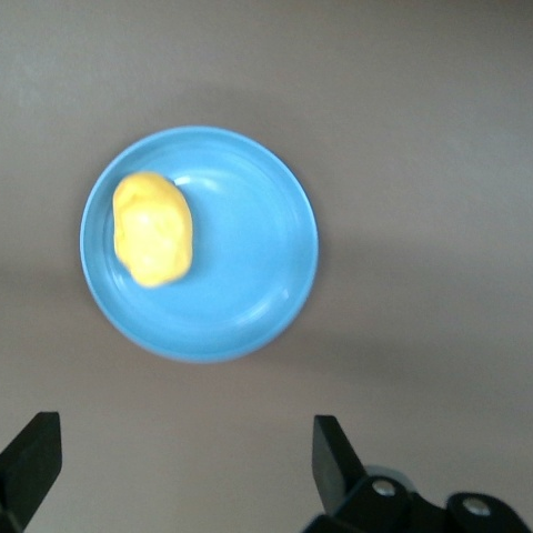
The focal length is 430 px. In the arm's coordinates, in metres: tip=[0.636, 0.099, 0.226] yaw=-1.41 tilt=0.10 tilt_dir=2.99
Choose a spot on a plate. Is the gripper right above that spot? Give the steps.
Plate: at (247, 283)
Where the gripper would land: (212, 281)
Gap right in the image ≈ 0.030 m
Gap up in the image ≈ -0.002 m
Image right, in the arm's axes = (cos(yaw), sin(yaw)) = (cos(-1.41), sin(-1.41)) = (0.160, -0.987)
Image up, in the arm's axes = (-sin(yaw), cos(yaw)) = (0.987, 0.160)
Move = gap right × image right + gap up × image up = 0.030 × (0.160, -0.987) + (-0.002) × (0.987, 0.160) = (0.003, -0.030) m
Target = tip + move = (0.636, 0.099) + (0.003, -0.030) = (0.639, 0.069) m
Distance to move = √(0.003² + (-0.030)²) = 0.030 m
Lined up (within 0.02 m)? 0.030 ≥ 0.02, so no
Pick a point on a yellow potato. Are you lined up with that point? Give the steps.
Yellow potato: at (151, 210)
Where the gripper would land: (212, 281)
Gap right in the image ≈ -0.044 m
Gap up in the image ≈ 0.067 m
Image right, in the arm's axes = (cos(yaw), sin(yaw)) = (cos(-1.41), sin(-1.41)) = (0.160, -0.987)
Image up, in the arm's axes = (-sin(yaw), cos(yaw)) = (0.987, 0.160)
Move = gap right × image right + gap up × image up = -0.044 × (0.160, -0.987) + 0.067 × (0.987, 0.160) = (0.059, 0.054) m
Target = tip + move = (0.636, 0.099) + (0.059, 0.054) = (0.695, 0.153) m
Distance to move = √(0.059² + 0.054²) = 0.080 m
Lined up (within 0.02 m)? 0.080 ≥ 0.02, so no
